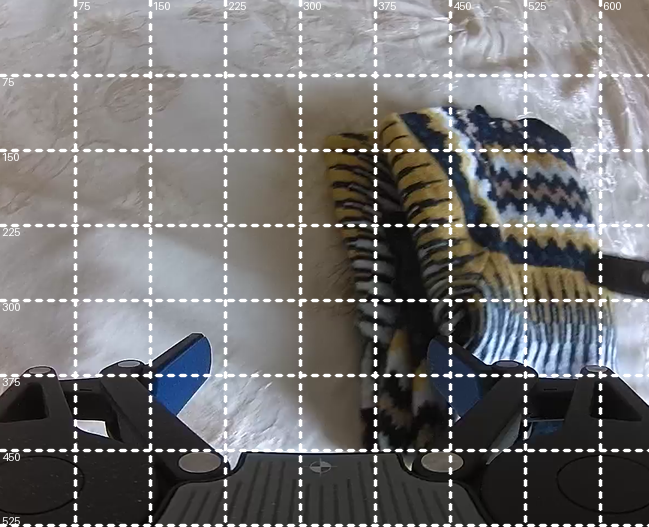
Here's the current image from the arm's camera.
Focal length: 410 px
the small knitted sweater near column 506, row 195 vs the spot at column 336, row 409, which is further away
small knitted sweater near column 506, row 195
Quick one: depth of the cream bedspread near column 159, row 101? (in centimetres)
24.2
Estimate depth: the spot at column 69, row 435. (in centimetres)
6.1
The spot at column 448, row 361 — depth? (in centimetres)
12.0
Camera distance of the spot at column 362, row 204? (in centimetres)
24.9
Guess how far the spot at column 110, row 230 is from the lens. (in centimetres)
19.8
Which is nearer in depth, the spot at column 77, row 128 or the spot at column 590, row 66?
spot at column 77, row 128
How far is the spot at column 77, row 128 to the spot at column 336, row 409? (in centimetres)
22.9
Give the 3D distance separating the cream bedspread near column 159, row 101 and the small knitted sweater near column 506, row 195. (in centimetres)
24.4
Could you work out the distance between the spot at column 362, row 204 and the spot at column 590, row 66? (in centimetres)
53.9
